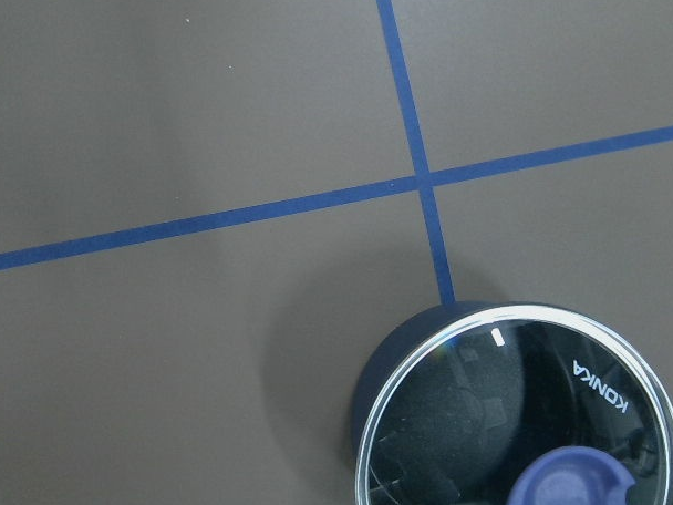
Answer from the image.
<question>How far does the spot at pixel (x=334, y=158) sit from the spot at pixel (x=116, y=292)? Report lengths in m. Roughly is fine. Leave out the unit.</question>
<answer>0.17</answer>
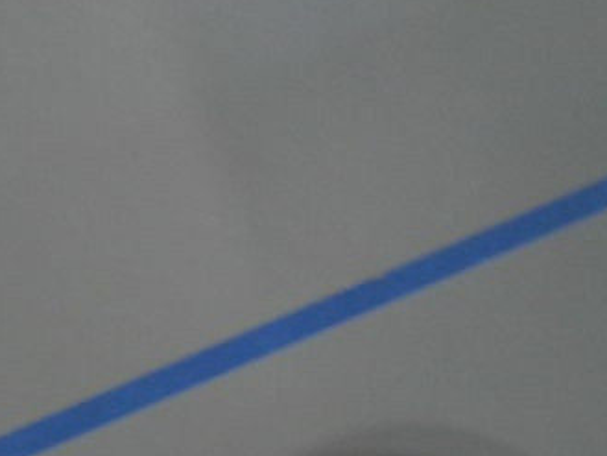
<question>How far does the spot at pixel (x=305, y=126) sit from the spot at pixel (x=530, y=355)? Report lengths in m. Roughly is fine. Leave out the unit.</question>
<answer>0.11</answer>
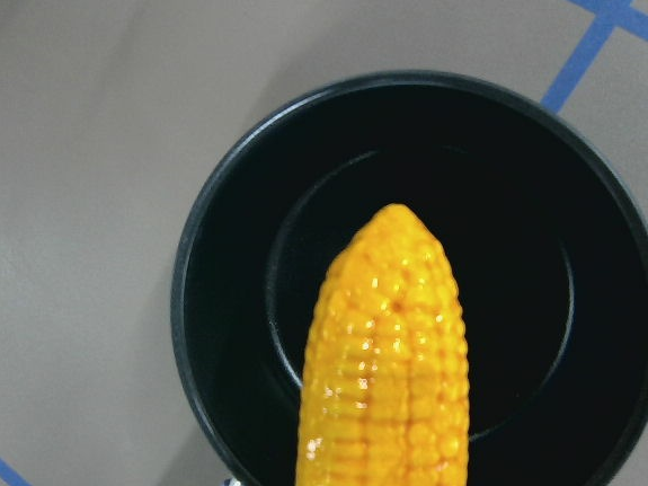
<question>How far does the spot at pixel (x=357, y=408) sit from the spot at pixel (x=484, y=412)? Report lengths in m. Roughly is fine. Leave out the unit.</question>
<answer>0.15</answer>
